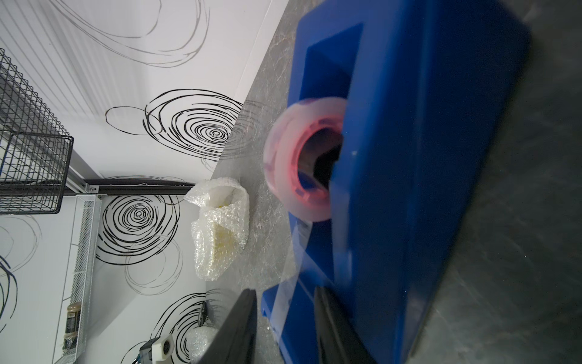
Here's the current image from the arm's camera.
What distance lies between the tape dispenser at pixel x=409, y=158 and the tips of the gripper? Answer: Roughly 76 mm.
